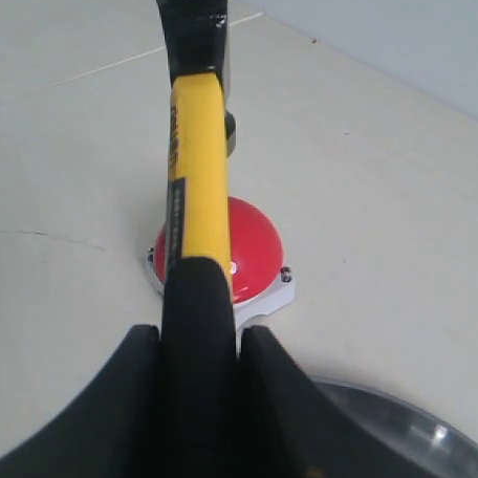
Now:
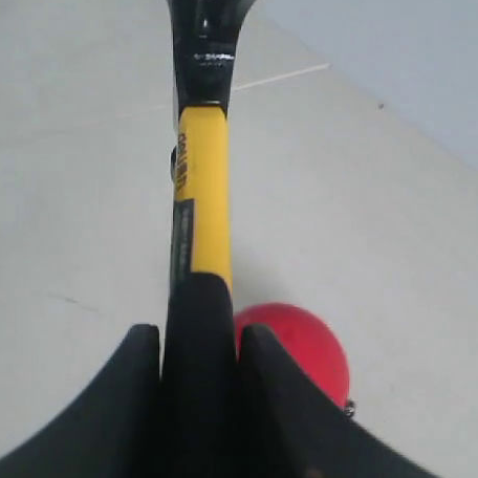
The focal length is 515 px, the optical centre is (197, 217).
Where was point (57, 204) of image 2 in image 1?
[18, 159]
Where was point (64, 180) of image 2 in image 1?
[23, 138]
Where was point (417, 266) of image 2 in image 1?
[357, 166]
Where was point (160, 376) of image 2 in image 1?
on the gripper
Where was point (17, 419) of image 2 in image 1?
[5, 337]
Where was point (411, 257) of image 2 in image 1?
[351, 160]
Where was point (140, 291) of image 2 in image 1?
[108, 220]
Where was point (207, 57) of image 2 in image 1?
moved
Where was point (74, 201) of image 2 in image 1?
[35, 154]
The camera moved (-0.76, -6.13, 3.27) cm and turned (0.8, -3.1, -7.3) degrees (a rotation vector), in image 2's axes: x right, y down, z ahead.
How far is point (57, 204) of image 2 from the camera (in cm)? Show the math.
Same point in image 1: (18, 159)
Lens distortion: small
Corrected for the turn = (18, 159) rotated by (-0.8, 3.1, 7.3) degrees = (57, 147)
Shift in y = 147 − 204 = -57 px
Pixels from centre = 147 − 217 = -70 px
Depth = (focal length × move down − pixels from centre × move ahead) ÷ shift = (515 × (-6.13) − (-70) × 3.27) ÷ (-57) = (-3156.95 − (-228.9)) ÷ (-57) = -2928.05 ÷ (-57) = 51.4 cm
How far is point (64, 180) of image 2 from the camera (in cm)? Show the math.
Same point in image 1: (23, 138)
Lens distortion: small
Corrected for the turn = (23, 138) rotated by (-0.8, 3.1, 7.3) degrees = (65, 127)
Shift in y = 127 − 180 = -53 px
Pixels from centre = 127 − 217 = -90 px
Depth = (focal length × move down − pixels from centre × move ahead) ÷ shift = (515 × (-6.13) − (-90) × 3.27) ÷ (-53) = (-3156.95 − (-294.3)) ÷ (-53) = -2862.65 ÷ (-53) = 54.0 cm
